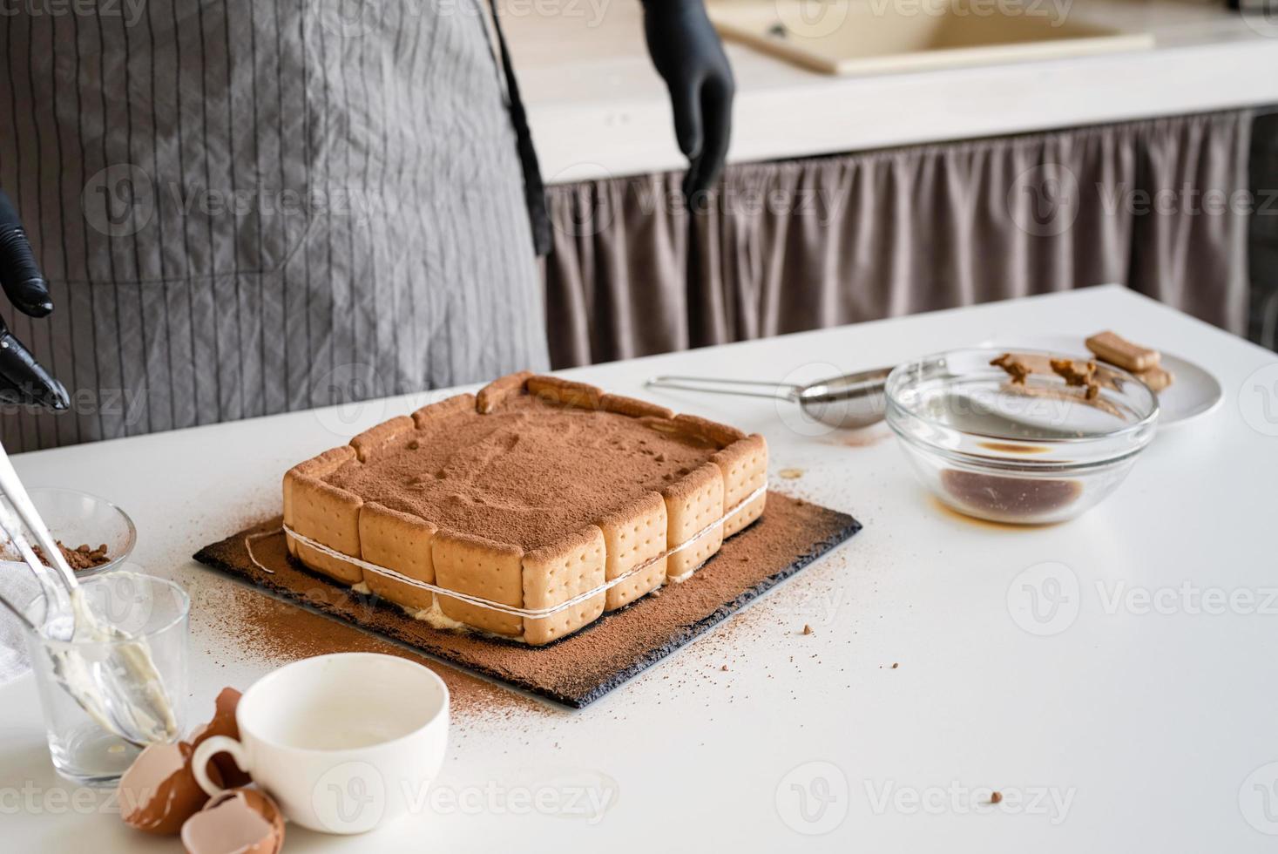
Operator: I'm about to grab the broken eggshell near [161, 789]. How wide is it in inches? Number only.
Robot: 1.8
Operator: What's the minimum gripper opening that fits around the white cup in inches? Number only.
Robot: 3.2
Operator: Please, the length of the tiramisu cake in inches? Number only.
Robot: 10.5
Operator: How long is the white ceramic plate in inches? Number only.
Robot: 6.6
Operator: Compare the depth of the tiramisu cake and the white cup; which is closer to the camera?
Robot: white cup
